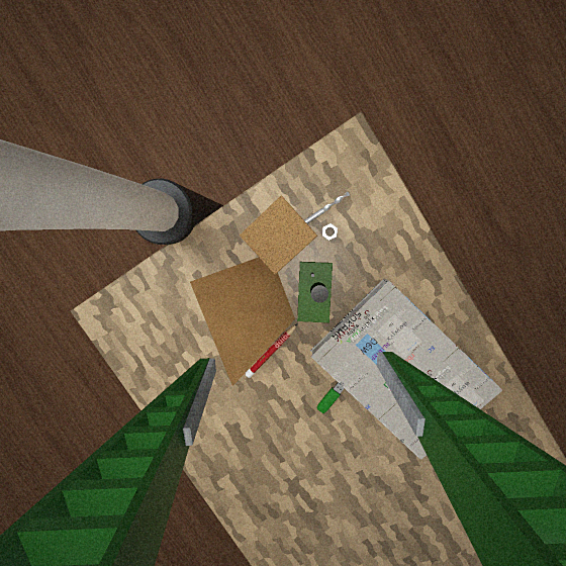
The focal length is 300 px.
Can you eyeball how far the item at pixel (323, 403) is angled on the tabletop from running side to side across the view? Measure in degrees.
54°

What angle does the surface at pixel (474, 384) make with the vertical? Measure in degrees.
90°

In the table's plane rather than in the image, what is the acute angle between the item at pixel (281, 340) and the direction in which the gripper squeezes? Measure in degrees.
46°

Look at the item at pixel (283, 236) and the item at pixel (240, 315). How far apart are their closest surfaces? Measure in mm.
5 mm

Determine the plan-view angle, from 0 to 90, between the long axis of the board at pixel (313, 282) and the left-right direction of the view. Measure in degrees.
88°

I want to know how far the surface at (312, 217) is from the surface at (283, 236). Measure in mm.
150 mm

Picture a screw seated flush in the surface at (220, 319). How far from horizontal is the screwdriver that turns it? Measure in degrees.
18°

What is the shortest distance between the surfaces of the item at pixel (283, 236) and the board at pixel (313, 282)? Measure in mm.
12 mm

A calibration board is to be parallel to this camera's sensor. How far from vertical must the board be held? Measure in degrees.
82°

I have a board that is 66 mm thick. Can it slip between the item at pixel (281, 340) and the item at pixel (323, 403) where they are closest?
Yes

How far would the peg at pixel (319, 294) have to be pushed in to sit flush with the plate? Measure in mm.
33 mm

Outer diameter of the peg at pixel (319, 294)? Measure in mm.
23 mm

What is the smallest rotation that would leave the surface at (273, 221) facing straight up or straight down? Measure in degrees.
0°

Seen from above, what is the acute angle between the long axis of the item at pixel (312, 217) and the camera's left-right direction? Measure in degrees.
33°

